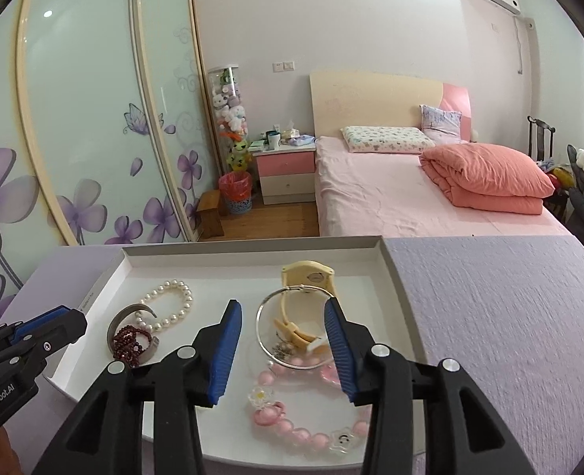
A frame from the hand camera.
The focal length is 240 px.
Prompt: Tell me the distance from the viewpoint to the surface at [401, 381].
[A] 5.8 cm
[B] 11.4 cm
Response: A

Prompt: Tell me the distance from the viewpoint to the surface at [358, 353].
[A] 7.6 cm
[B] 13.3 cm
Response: A

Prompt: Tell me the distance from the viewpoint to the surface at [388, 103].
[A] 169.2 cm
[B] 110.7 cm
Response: A

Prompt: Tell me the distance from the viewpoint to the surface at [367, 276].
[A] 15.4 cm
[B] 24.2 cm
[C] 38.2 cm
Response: B

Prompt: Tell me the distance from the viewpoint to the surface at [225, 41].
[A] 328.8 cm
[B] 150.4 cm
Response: B

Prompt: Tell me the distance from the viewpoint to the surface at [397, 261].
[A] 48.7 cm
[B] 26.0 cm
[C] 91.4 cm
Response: B

